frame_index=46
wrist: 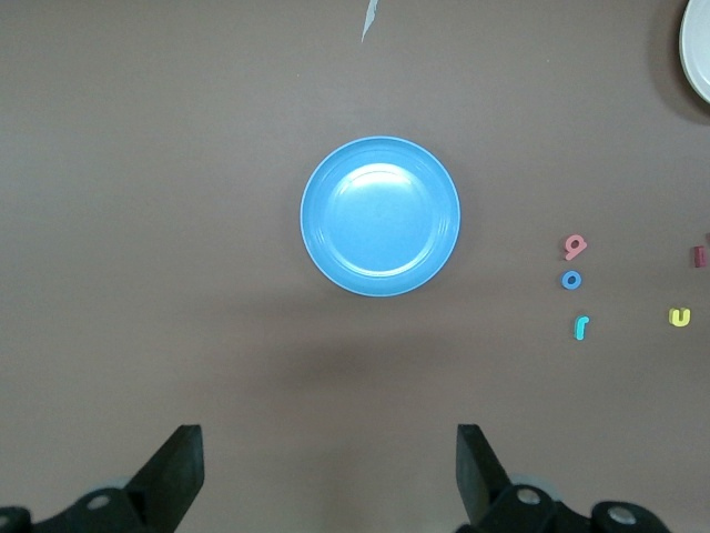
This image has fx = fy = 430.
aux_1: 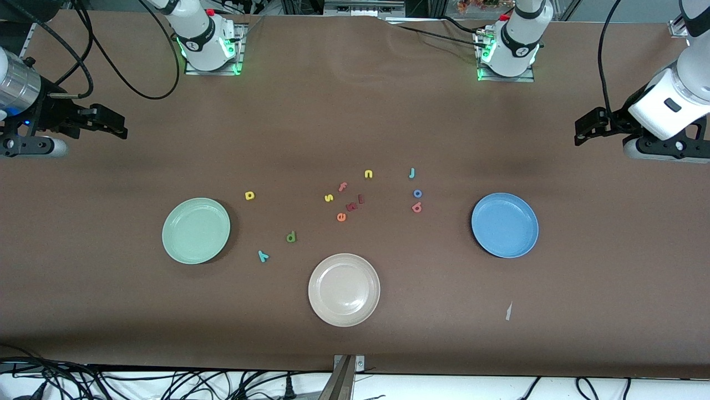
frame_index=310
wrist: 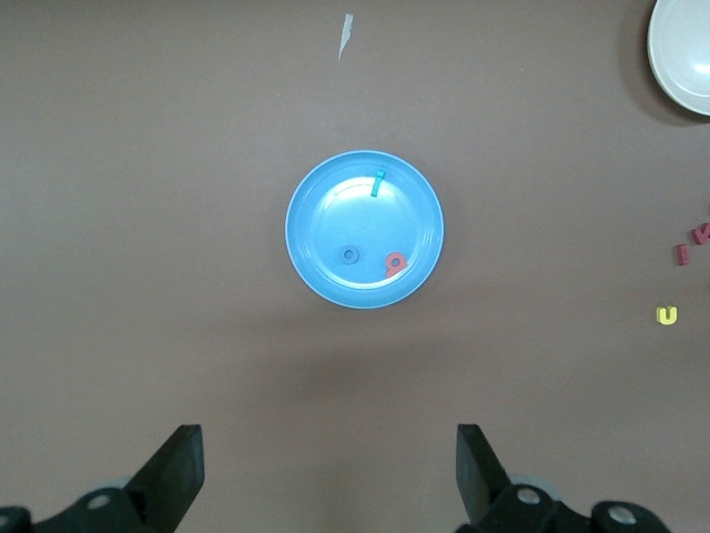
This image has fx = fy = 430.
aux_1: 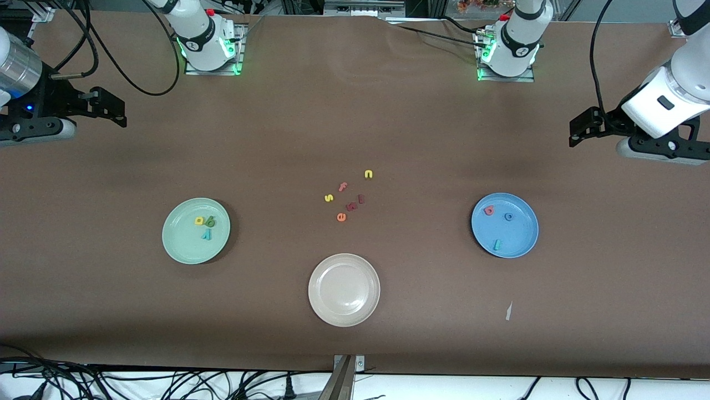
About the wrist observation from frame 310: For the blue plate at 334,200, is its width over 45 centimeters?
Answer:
no
